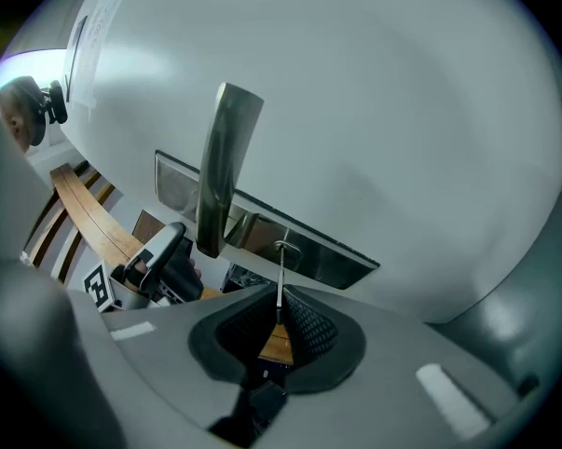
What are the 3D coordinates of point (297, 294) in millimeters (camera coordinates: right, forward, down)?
(11, 89, 47)

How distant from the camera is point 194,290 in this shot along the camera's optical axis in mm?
202

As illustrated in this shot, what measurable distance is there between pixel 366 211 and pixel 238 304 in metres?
0.141

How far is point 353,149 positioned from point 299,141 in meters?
0.047

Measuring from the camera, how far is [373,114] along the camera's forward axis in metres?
0.082

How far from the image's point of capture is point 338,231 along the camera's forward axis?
0.151 meters

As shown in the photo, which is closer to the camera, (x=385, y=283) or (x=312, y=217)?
(x=312, y=217)

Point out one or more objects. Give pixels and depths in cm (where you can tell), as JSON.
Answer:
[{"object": "lever handle", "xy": [223, 169], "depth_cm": 7.2}, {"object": "thin silver key", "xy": [281, 278]}, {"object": "metal lock plate", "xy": [315, 258], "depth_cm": 17.1}]

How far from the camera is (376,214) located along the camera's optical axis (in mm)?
131

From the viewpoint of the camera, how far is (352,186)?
0.121 metres

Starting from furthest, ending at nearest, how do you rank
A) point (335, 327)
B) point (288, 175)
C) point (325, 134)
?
point (288, 175) > point (325, 134) > point (335, 327)

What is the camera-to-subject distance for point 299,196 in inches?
5.39

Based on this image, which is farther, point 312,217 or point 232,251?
point 232,251

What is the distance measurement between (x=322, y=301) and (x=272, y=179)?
0.364 ft

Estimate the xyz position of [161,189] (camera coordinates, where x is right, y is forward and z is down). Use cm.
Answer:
(-16.1, 15.5, -4.5)

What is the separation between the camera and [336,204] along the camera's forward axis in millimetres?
134

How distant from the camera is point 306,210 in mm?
145

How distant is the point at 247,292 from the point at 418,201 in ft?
0.604
